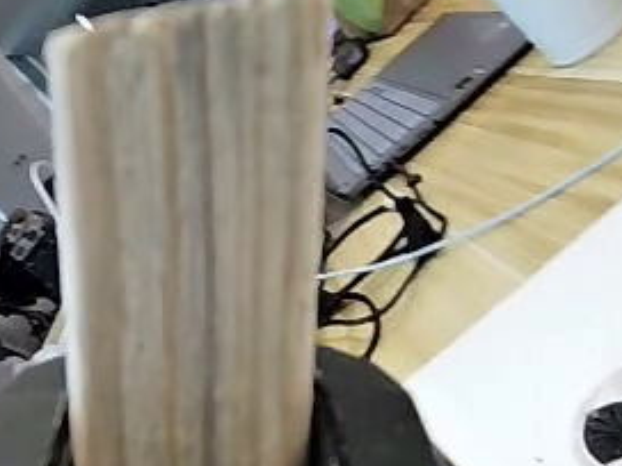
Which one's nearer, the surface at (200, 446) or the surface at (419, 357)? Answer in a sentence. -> Measured from the camera, the closer of the surface at (200, 446) and the surface at (419, 357) is the surface at (200, 446).
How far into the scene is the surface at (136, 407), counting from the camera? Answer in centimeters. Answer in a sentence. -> The range from the camera to the surface at (136, 407) is 6.6 cm.
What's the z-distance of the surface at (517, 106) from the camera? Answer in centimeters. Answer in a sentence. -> In this image, the depth of the surface at (517, 106) is roughly 61.0 cm.
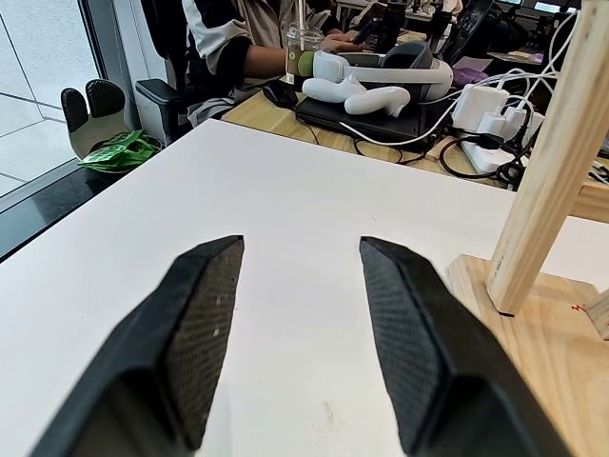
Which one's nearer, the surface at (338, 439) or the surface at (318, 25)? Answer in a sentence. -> Measured from the camera, the closer of the surface at (338, 439) and the surface at (318, 25) is the surface at (338, 439).
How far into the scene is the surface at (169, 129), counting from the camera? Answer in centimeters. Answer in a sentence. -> The range from the camera to the surface at (169, 129) is 100.3 cm.
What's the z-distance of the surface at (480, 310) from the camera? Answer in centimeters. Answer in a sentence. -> In this image, the depth of the surface at (480, 310) is roughly 24.5 cm.
